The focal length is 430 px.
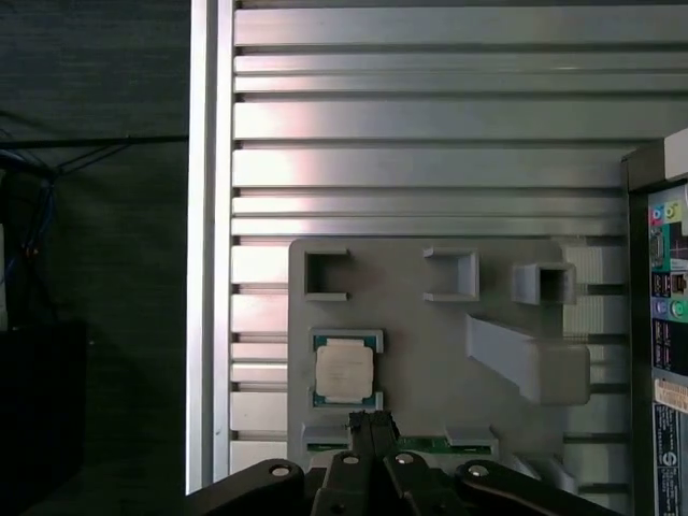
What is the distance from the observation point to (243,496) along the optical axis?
96mm

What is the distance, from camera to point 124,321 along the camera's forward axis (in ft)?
3.90

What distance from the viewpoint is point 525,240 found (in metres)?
0.34

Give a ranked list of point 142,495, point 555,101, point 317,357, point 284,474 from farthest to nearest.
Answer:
point 142,495, point 555,101, point 317,357, point 284,474

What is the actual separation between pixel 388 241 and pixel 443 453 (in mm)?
164

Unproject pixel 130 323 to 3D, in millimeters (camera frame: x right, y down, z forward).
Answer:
(-592, 170, 1189)

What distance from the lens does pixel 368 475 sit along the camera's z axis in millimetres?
105

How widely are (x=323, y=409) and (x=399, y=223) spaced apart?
6.21 inches

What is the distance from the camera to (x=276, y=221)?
0.35 metres

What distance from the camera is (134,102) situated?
121.9 centimetres

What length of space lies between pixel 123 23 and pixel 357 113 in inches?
48.71

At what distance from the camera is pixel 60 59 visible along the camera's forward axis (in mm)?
1236

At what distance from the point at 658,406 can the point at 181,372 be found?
1.11m

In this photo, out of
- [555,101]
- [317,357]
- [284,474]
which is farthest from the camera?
[555,101]

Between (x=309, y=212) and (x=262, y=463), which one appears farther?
(x=309, y=212)

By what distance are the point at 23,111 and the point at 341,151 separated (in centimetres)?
133.0

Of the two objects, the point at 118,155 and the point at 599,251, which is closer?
the point at 599,251

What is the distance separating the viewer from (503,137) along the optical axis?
1.137 ft

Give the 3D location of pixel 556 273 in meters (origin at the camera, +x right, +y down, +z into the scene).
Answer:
(0.158, 0.008, 0.312)

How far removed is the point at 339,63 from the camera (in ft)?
1.16

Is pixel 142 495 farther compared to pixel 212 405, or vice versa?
pixel 142 495

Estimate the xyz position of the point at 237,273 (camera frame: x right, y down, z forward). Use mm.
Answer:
(-86, 9, 351)

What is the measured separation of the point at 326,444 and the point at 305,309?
0.336 ft
